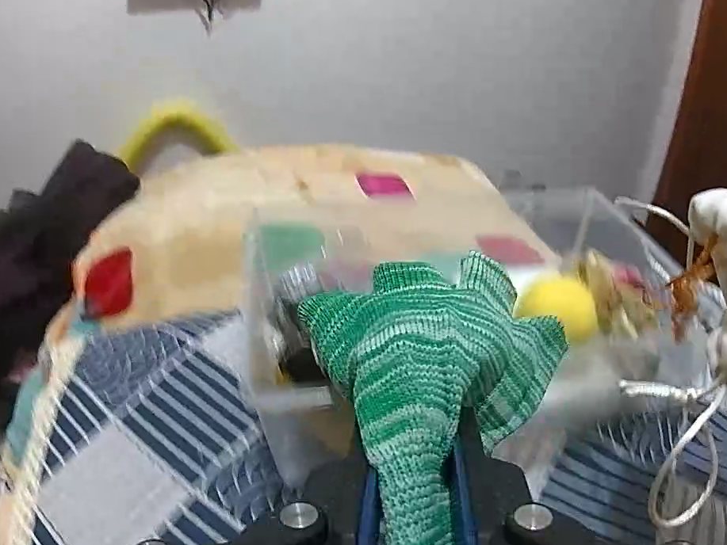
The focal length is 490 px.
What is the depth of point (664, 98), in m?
2.004
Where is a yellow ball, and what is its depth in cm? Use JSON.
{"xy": [565, 299], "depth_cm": 25.3}
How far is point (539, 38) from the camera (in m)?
1.620
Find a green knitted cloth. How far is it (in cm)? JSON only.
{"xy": [415, 348], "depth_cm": 11.1}
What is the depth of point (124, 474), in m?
0.212
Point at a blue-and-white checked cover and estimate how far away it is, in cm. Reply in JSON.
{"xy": [147, 438], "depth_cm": 23.2}
